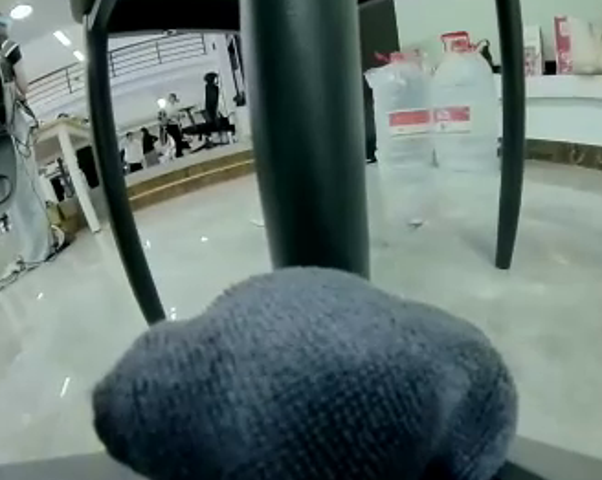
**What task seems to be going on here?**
The robot seems to be handling a cloth, perhaps to wipe or tidy something.

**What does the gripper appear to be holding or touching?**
A bunched-up grey cloth

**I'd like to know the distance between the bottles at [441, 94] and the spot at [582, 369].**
Approx. 1079 mm

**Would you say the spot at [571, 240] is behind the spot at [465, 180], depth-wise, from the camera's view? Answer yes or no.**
No

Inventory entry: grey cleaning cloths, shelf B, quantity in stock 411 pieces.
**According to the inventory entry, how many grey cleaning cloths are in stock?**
411 pieces

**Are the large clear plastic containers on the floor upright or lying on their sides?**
The large clear plastic containers are standing upright.

